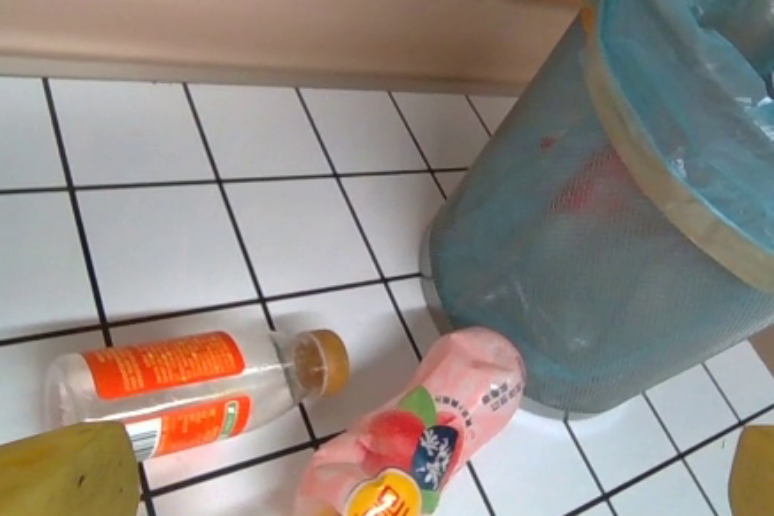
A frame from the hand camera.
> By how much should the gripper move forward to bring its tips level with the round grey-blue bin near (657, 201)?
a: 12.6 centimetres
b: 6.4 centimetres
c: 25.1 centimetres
c
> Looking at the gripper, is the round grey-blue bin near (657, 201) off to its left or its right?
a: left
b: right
b
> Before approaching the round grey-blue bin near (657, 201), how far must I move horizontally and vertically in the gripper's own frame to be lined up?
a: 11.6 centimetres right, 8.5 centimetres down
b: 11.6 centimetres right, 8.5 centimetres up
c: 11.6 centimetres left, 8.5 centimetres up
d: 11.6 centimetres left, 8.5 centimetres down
a
